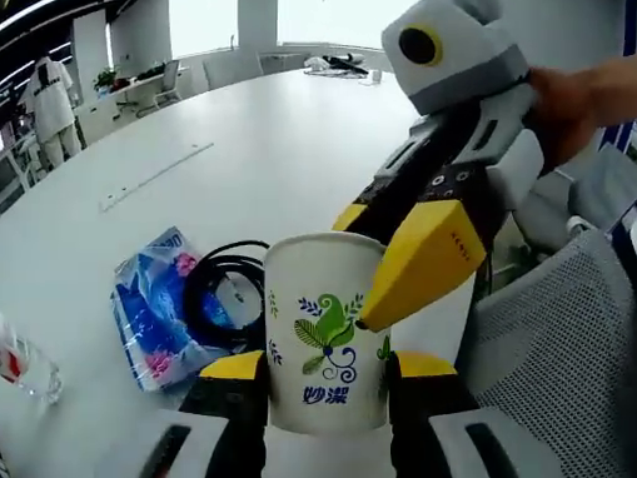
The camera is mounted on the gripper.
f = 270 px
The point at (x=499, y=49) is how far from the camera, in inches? Roughly 3.1 in.
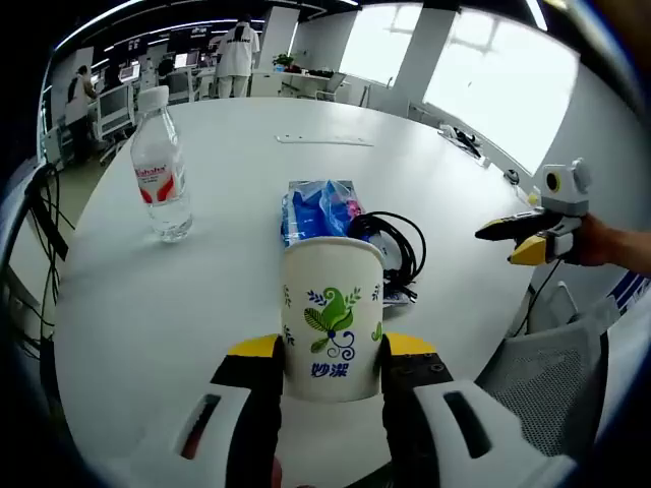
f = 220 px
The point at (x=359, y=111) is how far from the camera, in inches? Roughly 37.7 in.
